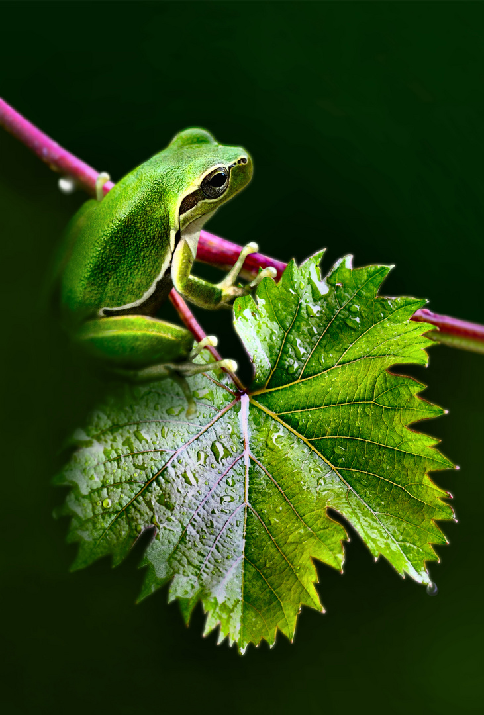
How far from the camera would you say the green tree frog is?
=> 3.6 inches
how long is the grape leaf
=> 2.3 inches
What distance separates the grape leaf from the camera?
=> 3.4 inches
